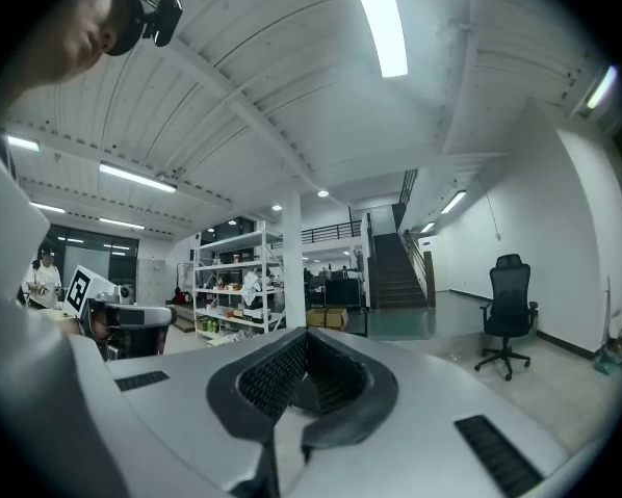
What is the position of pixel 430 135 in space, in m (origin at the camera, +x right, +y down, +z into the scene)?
(1.590, -1.518, 1.553)

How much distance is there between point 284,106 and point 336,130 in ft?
2.239

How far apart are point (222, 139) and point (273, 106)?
2.575 ft

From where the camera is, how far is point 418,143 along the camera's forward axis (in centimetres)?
173.7

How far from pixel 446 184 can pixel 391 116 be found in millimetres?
2291

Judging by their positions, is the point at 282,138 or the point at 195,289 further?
the point at 195,289

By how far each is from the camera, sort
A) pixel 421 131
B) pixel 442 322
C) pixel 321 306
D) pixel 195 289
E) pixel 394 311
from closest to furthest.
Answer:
pixel 421 131
pixel 442 322
pixel 195 289
pixel 394 311
pixel 321 306

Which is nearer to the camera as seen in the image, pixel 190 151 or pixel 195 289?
pixel 190 151

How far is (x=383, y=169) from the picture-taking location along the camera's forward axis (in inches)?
80.90

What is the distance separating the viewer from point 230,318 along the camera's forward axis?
213.6cm

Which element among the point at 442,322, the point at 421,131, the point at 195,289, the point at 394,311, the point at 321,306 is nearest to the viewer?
the point at 421,131

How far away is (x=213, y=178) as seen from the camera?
2317 mm

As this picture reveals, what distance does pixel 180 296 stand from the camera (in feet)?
14.864

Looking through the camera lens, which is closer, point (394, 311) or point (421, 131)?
point (421, 131)

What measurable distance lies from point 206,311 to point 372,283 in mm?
3662

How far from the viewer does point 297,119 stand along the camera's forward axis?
1.461 m

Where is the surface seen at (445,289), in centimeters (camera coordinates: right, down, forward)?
(459.6, 136.3, 434.2)

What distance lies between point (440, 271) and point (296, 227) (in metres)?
5.184

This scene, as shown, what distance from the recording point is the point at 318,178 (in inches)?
95.92

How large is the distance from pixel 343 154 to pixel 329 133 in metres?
0.455

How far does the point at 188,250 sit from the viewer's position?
5220 mm

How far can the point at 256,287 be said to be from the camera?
1.992 meters

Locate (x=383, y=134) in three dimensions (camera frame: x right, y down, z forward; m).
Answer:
(0.927, -1.467, 1.669)
